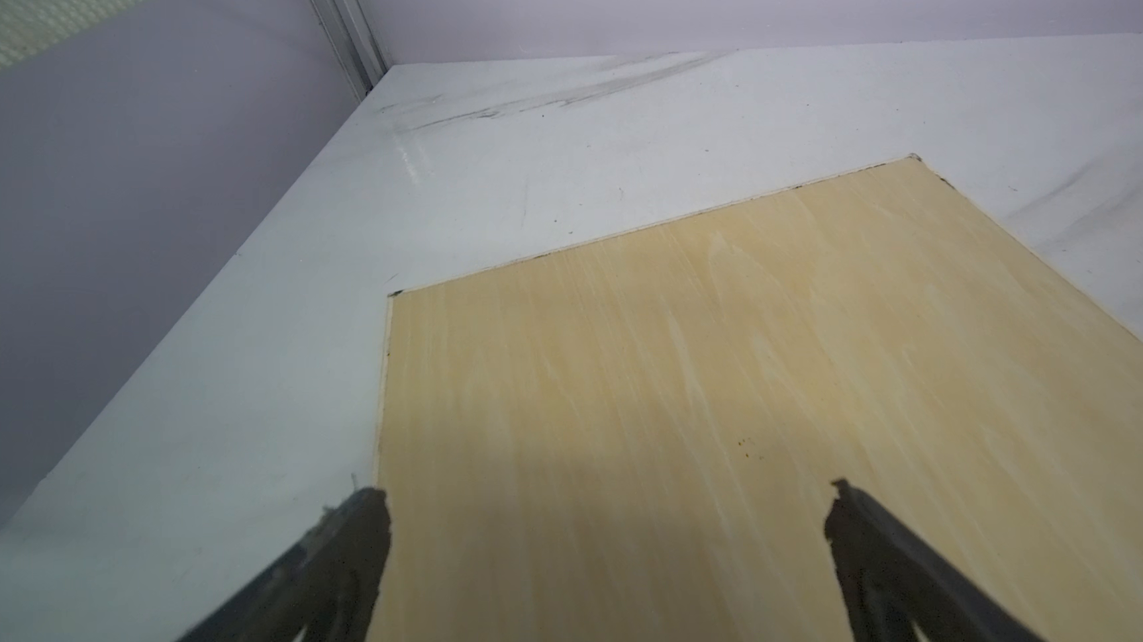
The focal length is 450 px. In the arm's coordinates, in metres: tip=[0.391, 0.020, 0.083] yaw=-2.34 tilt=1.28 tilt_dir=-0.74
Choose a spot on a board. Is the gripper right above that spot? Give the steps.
Board: pixel (637, 392)
Going straight down, the gripper lands at: (636, 593)
Error right in the image ≈ 0.002 m
Error up in the image ≈ 0.065 m
Image right, in the arm's axes = (cos(yaw), sin(yaw)) = (cos(-2.34), sin(-2.34)) = (-0.696, -0.718)
Image up, in the arm's axes = (-sin(yaw), cos(yaw)) = (0.718, -0.696)
Move = error right × image right + error up × image up = 0.002 × (-0.696, -0.718) + 0.065 × (0.718, -0.696) = (0.045, -0.047) m
New position = tip + move = (0.391, 0.020) + (0.045, -0.047) = (0.436, -0.027) m
Length of the move = √(0.045² + (-0.047)²) = 0.065 m
Lined up (within 0.02 m)? 0.065 ≥ 0.02, so no
